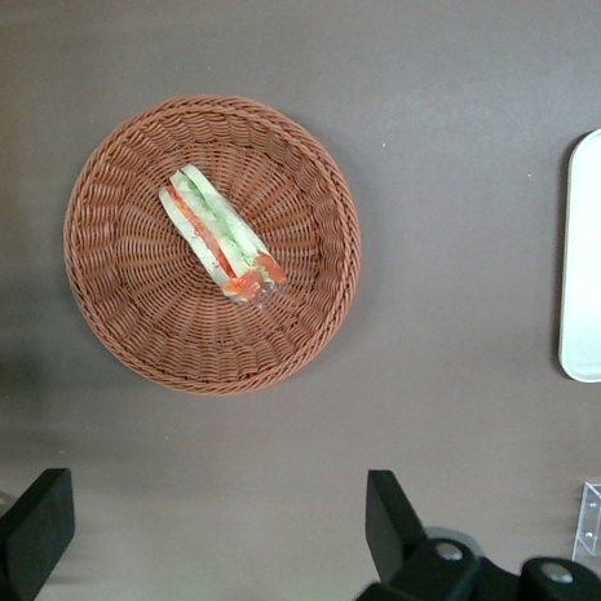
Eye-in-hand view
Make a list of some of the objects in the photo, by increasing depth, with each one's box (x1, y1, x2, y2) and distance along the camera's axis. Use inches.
1. wrapped sandwich: [159, 164, 287, 304]; 16.6 in
2. round wicker basket: [65, 96, 361, 394]; 21.4 in

